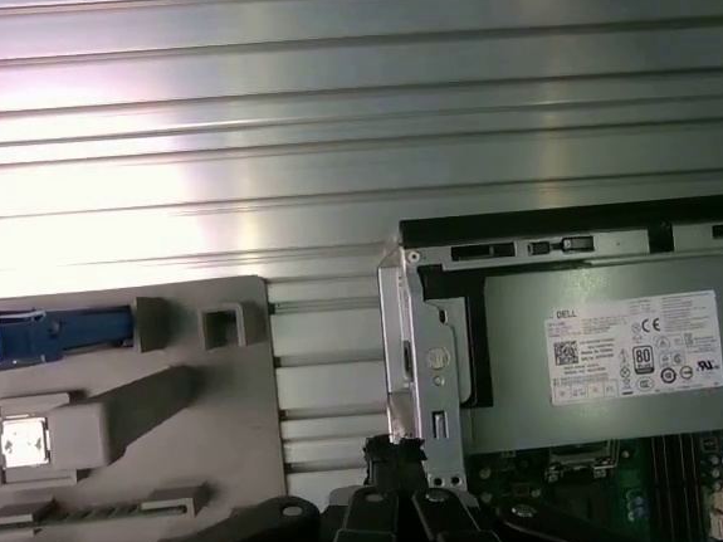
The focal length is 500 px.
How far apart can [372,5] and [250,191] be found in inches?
6.67

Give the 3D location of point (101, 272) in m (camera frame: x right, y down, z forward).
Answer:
(-0.194, 0.001, 0.368)

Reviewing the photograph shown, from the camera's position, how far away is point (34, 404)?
1.136 ft

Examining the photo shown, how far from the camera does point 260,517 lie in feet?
0.337

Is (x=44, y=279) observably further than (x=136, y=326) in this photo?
Yes

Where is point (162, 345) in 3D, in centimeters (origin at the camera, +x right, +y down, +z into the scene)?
(-14.4, 5.4, 35.6)

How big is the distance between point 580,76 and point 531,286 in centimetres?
24.7

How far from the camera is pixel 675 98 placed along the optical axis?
0.383 m

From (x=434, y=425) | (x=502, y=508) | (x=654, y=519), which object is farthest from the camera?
(x=654, y=519)

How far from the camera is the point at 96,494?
13.85 inches

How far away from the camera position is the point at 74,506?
35.1 centimetres

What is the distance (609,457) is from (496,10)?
340 mm

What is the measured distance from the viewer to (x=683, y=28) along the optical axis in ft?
1.267

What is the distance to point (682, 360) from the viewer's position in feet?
0.709

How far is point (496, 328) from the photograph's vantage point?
0.214m

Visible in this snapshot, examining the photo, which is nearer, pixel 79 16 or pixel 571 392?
pixel 571 392

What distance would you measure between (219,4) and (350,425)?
0.333 meters

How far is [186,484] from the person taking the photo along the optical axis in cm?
35.5

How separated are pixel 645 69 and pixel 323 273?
29.3cm

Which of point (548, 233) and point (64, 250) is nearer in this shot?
point (548, 233)

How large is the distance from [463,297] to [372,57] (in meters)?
0.248

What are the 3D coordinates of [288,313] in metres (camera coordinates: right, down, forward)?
(-0.054, 0.032, 0.370)

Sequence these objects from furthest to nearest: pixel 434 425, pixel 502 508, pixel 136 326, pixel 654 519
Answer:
pixel 654 519 → pixel 136 326 → pixel 434 425 → pixel 502 508
